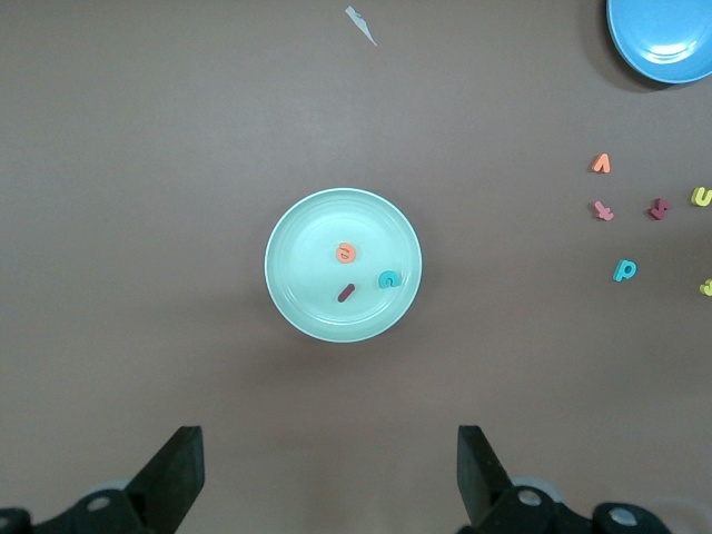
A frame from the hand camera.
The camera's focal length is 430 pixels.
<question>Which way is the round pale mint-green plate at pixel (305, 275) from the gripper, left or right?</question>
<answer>left</answer>
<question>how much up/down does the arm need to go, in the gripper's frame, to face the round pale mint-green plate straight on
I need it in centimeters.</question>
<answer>2.3 centimetres up</answer>
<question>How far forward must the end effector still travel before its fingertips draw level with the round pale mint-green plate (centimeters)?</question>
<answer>approximately 40.2 centimetres</answer>
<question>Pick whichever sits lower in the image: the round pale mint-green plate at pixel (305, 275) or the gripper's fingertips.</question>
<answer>the gripper's fingertips</answer>
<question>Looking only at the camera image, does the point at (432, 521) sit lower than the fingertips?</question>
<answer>yes</answer>
